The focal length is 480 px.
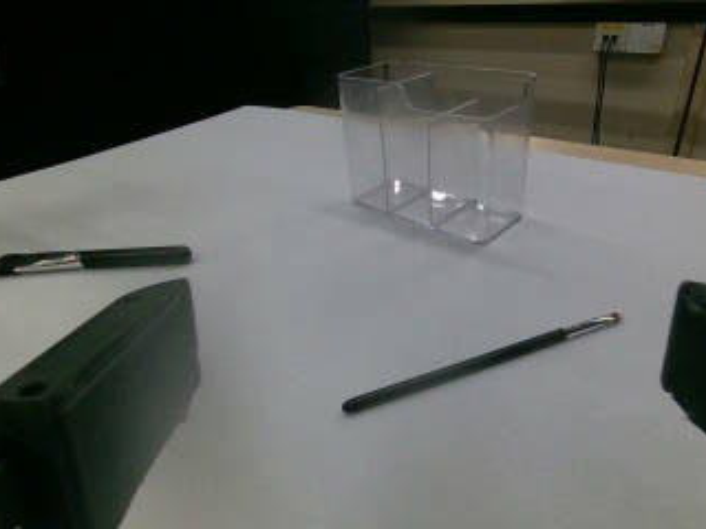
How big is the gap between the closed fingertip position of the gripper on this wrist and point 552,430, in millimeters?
117

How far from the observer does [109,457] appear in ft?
0.211

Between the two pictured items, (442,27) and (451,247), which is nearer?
(451,247)

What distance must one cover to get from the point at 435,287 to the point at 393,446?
0.367 ft

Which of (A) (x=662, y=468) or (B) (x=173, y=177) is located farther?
(B) (x=173, y=177)

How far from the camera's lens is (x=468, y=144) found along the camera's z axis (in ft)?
0.933

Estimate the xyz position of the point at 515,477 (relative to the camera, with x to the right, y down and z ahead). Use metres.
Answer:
(0.060, 0.079, 0.173)

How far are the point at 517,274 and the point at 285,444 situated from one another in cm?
16.6

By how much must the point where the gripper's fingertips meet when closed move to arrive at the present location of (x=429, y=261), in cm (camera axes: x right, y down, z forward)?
(3.3, -0.8, 19.5)

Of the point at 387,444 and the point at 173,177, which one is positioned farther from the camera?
the point at 173,177

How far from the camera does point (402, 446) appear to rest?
7.52 inches

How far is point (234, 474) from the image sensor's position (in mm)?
190

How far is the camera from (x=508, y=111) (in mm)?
280

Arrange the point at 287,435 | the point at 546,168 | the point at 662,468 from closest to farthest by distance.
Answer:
the point at 662,468, the point at 287,435, the point at 546,168

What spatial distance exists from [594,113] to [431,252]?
1.324m

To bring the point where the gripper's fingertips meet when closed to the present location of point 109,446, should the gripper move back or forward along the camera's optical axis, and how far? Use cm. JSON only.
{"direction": "back", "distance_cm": 4.7}

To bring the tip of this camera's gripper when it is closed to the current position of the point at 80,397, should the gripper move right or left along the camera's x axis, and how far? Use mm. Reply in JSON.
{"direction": "left", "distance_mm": 49}

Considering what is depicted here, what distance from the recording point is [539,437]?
18.6 centimetres

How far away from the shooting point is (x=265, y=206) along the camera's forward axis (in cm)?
40.6

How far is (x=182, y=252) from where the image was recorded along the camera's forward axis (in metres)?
0.330

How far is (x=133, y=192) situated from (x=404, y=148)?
0.276m

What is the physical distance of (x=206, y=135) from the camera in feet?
1.983

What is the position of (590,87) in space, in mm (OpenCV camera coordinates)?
(693, -519, 1347)

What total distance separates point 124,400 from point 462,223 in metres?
0.275

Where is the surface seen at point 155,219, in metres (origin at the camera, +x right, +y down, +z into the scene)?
(-0.161, -0.037, 0.404)

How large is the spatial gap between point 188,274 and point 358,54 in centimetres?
122.4

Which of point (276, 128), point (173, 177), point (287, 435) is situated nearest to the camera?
point (287, 435)
